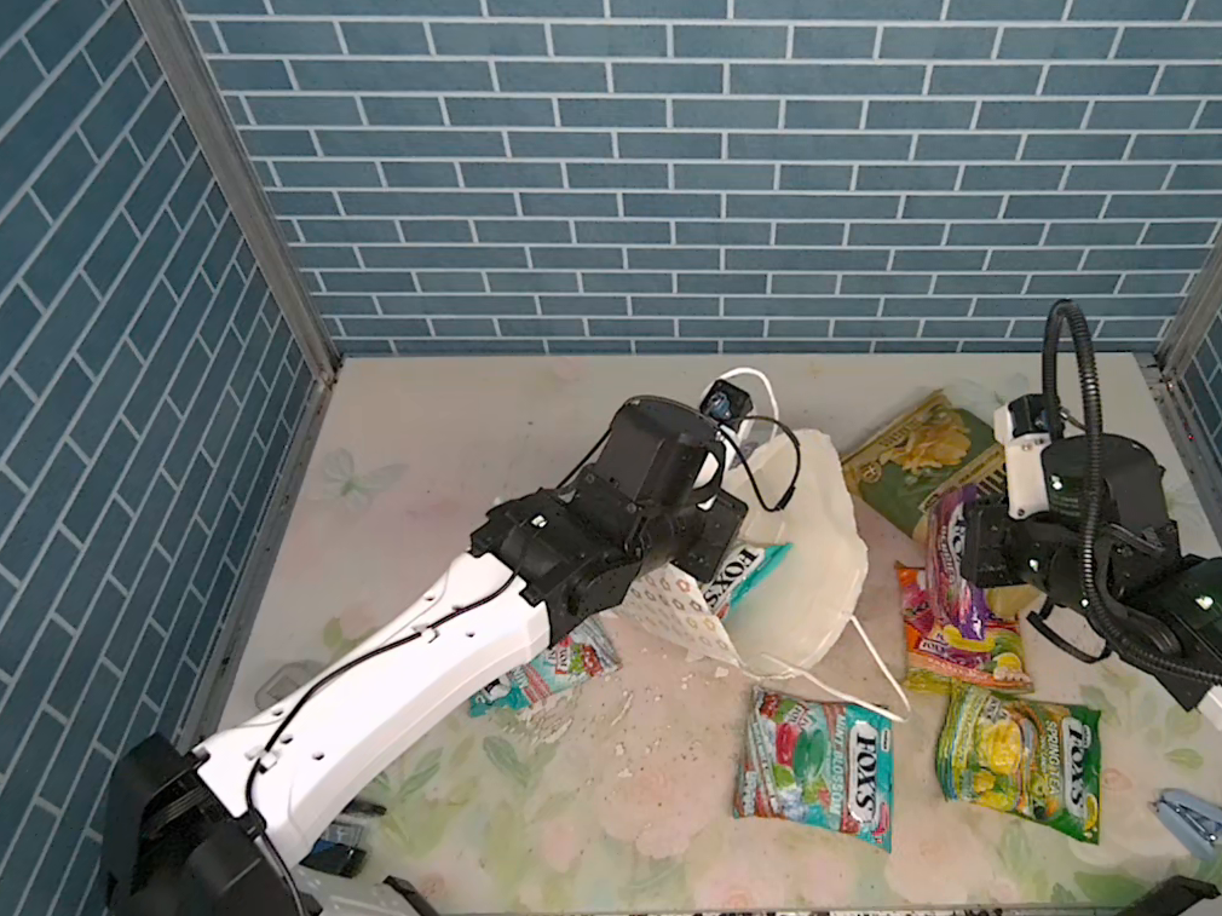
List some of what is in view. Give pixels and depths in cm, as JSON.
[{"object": "white printed paper bag", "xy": [797, 624], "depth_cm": 88.1}, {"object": "green Fox's mint candy bag", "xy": [588, 655], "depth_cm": 92.7}]
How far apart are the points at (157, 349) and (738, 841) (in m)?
0.75
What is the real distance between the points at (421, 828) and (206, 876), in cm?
49.3
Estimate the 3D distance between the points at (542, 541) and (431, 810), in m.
0.47
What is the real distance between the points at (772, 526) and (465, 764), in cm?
39.6
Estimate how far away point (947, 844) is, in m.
0.83
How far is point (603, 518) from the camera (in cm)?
57.5
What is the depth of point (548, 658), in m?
0.92
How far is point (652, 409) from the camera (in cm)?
58.7
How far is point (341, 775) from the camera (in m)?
0.44
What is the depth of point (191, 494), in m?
0.96
